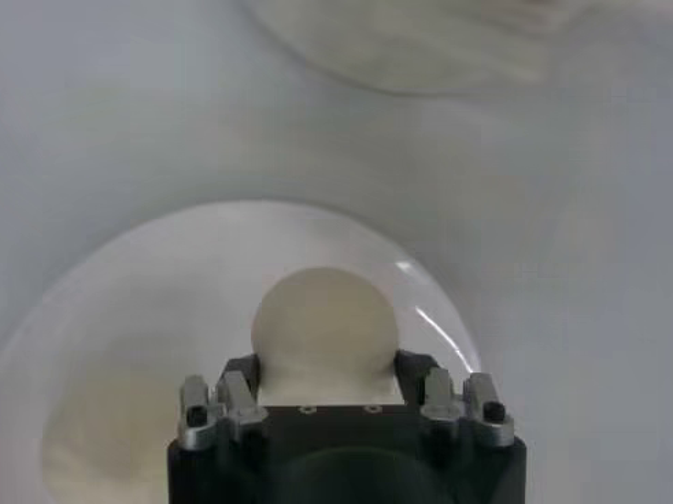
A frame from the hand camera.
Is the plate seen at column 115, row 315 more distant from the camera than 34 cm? no
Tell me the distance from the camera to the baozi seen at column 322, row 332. ~21.6 cm
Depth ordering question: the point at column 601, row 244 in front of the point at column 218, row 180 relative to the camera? no
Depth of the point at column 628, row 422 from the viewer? ~35.7 cm
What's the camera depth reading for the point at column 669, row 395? ~36.8 cm
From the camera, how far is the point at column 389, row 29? ~30.5 cm
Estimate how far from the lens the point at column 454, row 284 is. ~31.8 cm
